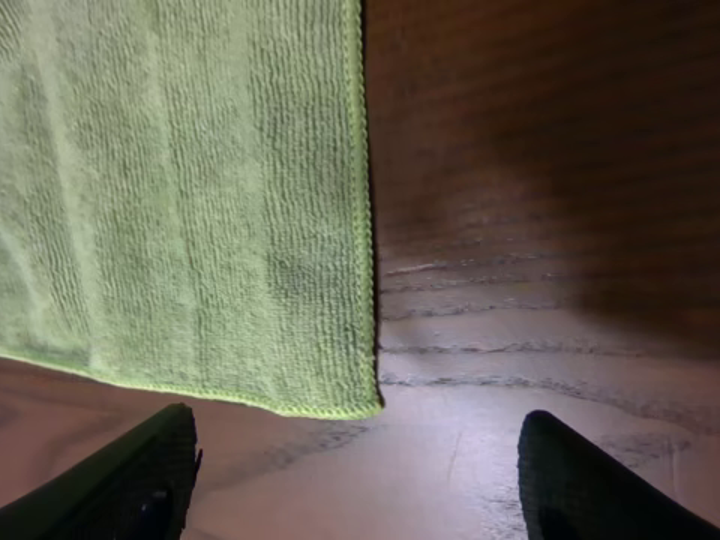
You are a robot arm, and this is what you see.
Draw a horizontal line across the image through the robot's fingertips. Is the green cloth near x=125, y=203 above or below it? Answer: above
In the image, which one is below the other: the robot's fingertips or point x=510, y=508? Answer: point x=510, y=508
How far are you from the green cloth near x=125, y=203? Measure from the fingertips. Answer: 0.122 meters
